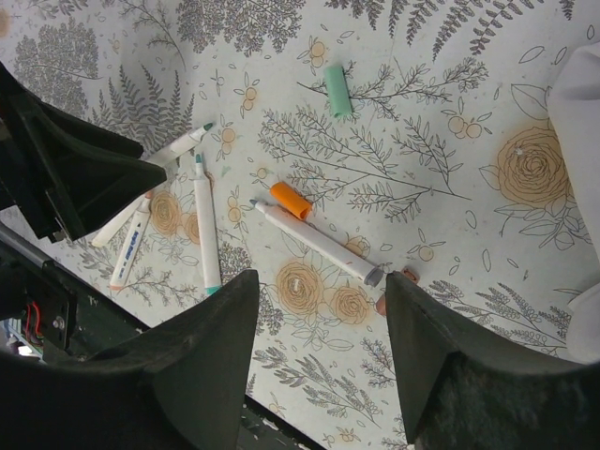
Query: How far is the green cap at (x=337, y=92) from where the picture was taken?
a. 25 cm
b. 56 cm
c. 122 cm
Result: a
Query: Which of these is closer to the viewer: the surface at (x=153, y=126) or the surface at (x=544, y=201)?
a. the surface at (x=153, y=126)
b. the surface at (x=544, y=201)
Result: b
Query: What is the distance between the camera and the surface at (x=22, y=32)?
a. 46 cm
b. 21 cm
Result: a
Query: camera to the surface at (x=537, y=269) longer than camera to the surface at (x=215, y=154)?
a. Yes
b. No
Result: b
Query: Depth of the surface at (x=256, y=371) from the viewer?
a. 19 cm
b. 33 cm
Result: b
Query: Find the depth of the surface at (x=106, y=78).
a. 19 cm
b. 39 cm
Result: b
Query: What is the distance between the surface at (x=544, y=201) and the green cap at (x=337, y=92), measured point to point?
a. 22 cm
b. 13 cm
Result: b
